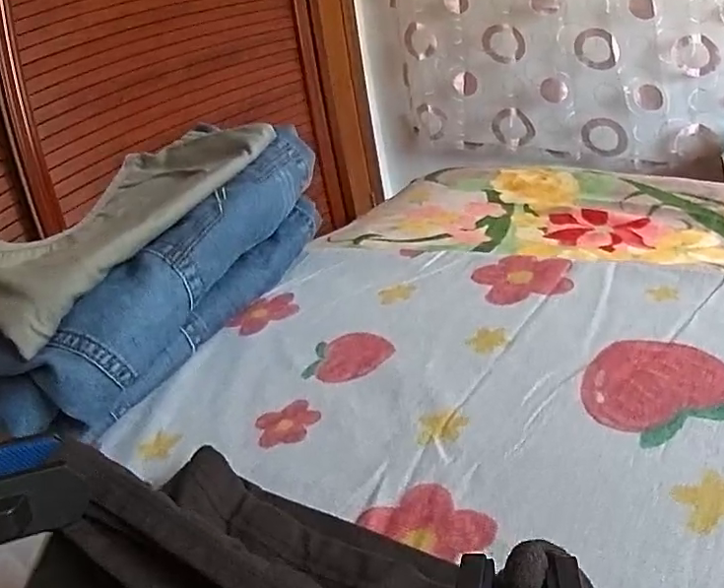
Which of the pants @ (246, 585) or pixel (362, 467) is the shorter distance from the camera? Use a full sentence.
From the camera's viewpoint, the closer of the pants @ (246, 585) and pixel (362, 467) is the pants @ (246, 585).
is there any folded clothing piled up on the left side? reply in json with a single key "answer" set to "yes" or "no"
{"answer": "yes"}
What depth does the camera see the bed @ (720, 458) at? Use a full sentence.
The camera sees the bed @ (720, 458) at a depth of 8 in.
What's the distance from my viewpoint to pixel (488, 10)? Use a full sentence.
The camera sees pixel (488, 10) at a depth of 72 in.
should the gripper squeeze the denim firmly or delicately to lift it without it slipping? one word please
firmly
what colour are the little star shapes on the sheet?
yellow
